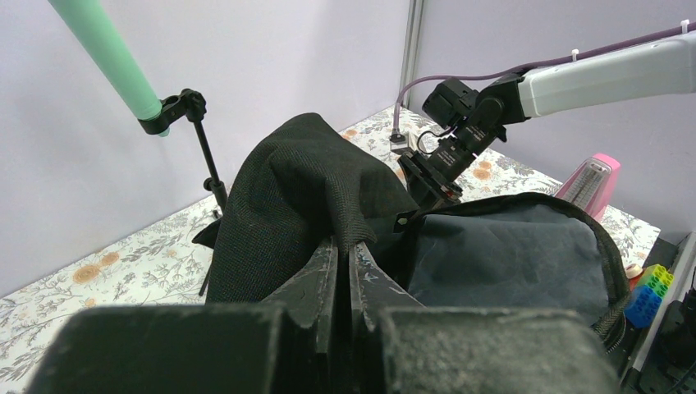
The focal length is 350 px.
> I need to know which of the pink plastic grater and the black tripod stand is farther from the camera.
the pink plastic grater
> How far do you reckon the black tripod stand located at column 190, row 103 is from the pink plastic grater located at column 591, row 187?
approximately 594 millimeters
